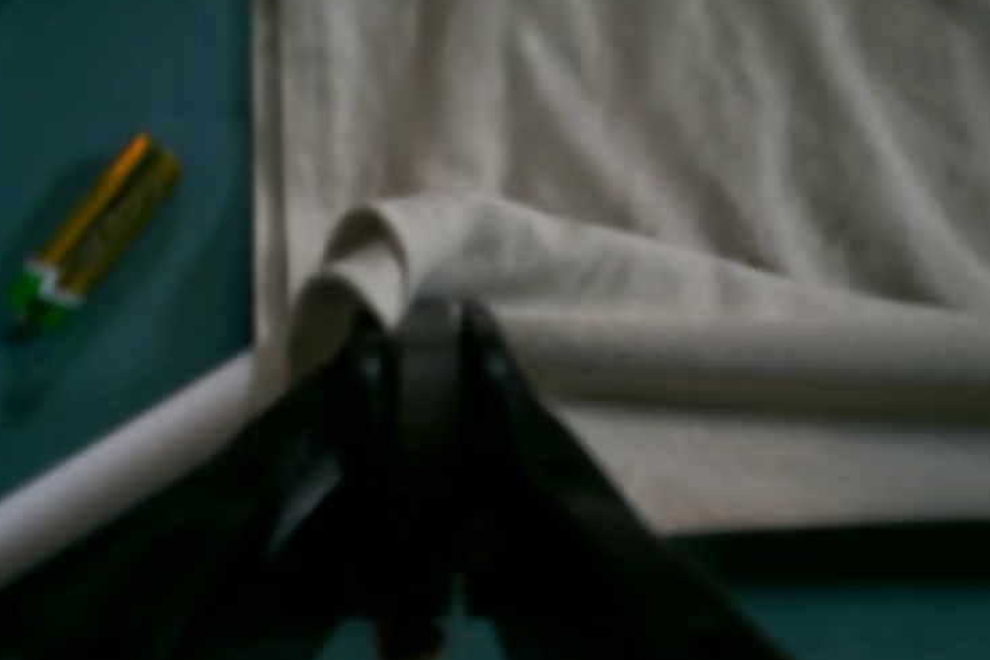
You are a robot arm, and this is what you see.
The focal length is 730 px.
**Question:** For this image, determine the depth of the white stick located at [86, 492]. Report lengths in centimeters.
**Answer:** about 16.3 cm

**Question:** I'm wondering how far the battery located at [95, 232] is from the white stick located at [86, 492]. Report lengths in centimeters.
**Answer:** about 5.9 cm

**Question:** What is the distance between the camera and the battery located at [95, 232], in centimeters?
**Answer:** about 16.7 cm

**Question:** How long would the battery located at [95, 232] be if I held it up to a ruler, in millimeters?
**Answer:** about 53 mm

